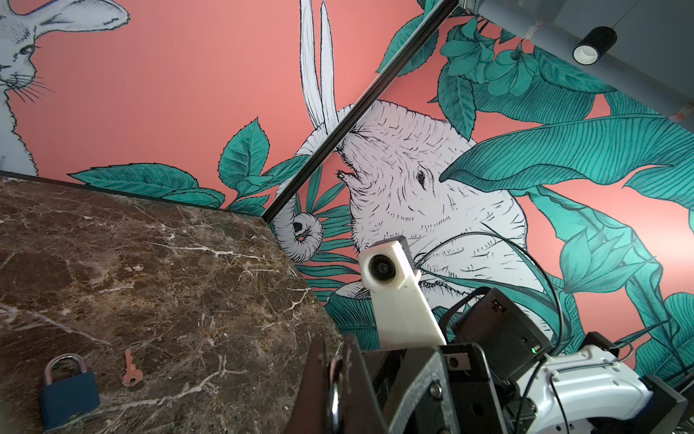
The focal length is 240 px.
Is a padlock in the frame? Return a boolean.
True
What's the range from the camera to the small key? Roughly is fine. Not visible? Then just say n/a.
Roughly 296 mm
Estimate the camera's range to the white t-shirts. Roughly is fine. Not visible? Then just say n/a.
n/a
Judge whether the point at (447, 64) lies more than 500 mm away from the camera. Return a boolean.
True
